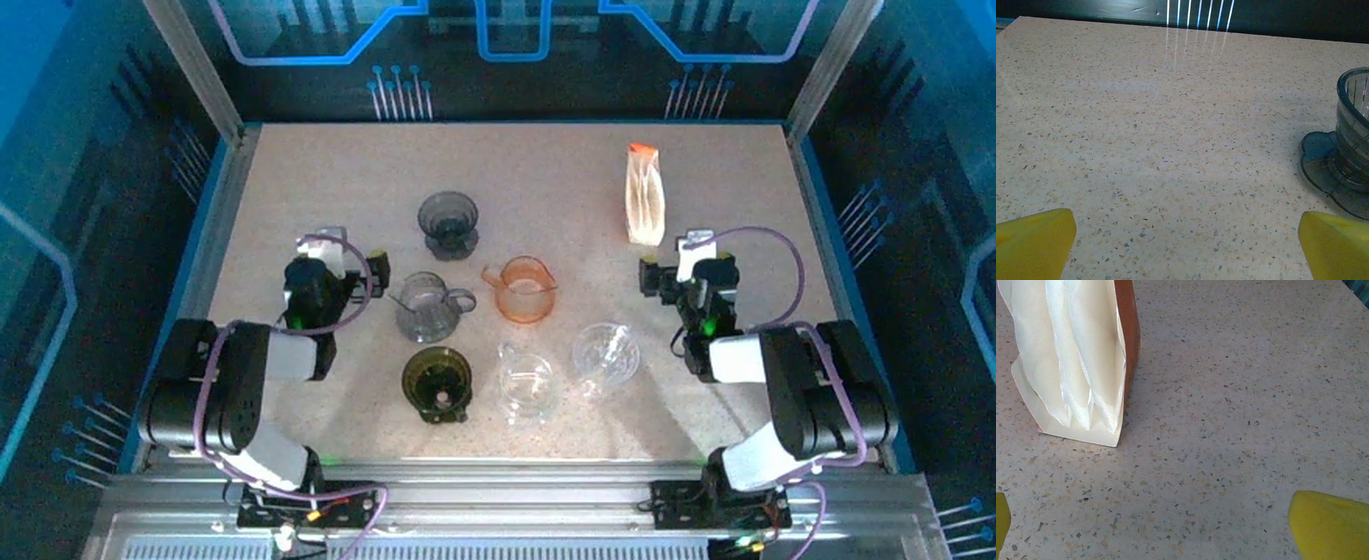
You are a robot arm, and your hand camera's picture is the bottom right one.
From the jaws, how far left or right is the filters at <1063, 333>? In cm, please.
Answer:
4.5 cm left.
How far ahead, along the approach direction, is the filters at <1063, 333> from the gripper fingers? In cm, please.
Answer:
Roughly 8.4 cm ahead of the tips.
